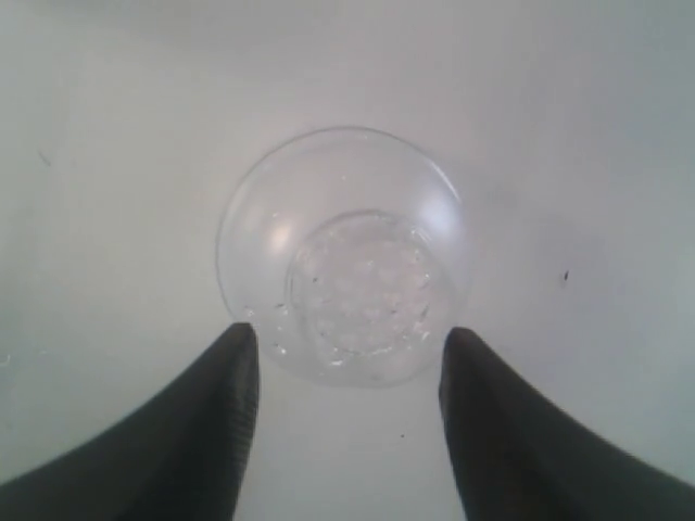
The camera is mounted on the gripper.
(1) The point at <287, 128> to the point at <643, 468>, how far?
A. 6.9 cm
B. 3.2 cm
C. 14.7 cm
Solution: C
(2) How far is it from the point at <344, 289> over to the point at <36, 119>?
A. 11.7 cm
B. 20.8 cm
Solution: A
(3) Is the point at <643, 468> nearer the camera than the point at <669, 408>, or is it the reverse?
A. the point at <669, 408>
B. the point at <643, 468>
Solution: B
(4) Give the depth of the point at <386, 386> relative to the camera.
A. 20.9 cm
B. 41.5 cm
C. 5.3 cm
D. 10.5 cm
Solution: A
